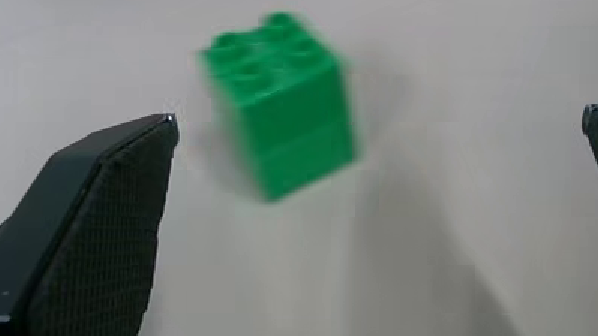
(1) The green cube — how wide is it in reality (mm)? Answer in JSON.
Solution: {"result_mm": 32}
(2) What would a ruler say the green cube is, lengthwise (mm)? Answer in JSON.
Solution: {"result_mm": 48}
